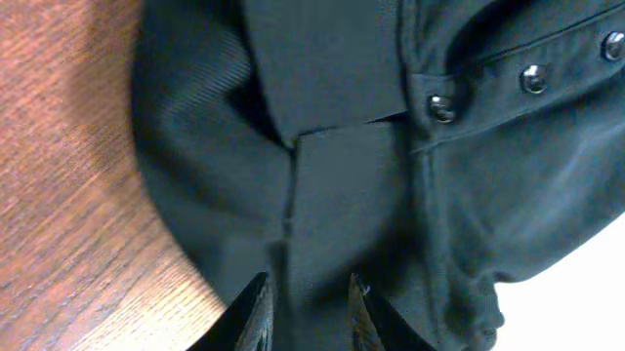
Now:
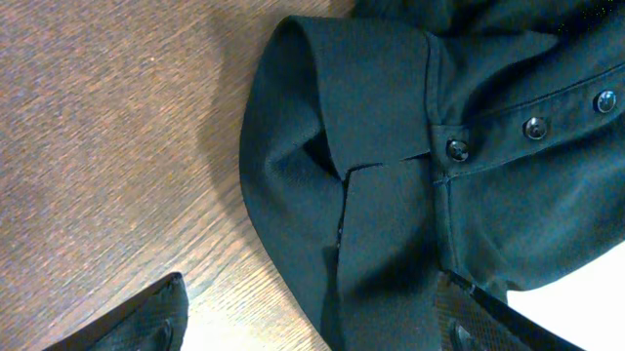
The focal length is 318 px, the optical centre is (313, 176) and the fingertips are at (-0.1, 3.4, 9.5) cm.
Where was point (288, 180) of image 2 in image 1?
[205, 145]
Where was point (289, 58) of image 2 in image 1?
out of view
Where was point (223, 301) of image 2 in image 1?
[137, 330]
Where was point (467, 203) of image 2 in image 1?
[452, 178]
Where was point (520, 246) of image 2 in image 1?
[512, 229]
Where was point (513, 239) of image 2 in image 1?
[505, 221]
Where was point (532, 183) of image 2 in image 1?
[527, 151]
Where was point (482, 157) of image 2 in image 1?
[473, 117]
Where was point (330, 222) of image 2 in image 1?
[274, 208]
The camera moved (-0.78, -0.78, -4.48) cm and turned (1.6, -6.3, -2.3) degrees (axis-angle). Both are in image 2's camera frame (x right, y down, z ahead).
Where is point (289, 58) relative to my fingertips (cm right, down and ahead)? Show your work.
Match in image 1: out of view, so can't triangulate
Estimated depth ≈ 14.4 cm
Right of the camera = (x - centre x) × depth / focal length = (289 - 313) × 14.4 / 318 = -1.1 cm
Down from the camera = (y - centre y) × depth / focal length = (58 - 176) × 14.4 / 318 = -5.3 cm
Offset = (right, down, depth) - fingertips = (-1.1, -5.3, 14.4) - (-0.1, 3.4, 9.5) = (-1.0, -8.7, 4.9) cm
Between the fingers? no
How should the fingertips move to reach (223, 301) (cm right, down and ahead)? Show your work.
Match in image 1: (137, 330)
Lens distortion: small
Corrected for the turn = (137, 330) rotated by (-1.6, 6.3, 2.3) degrees = (172, 326)
Shift in x = 172 - 223 = -51 px
Pixels from centre = 172 - 313 = -141 px
Depth = (focal length × move right - pixels from centre × move ahead) / shift = (318 × (-0.78) - (-141) × (-4.48)) / (-51) = (-248.04 - 631.68) / (-51) = -879.72 / (-51) = 17.2 cm
Right of the camera = (x - centre x) × depth / focal length = (223 - 313) × 17.2 / 318 = -4.9 cm
Down from the camera = (y - centre y) × depth / focal length = (301 - 176) × 17.2 / 318 = 6.8 cm
Offset = (right, down, depth) - fingertips = (-4.9, 6.8, 17.2) - (-0.1, 3.4, 9.5) = (-4.8, 3.4, 7.7) cm
Between the fingers? no
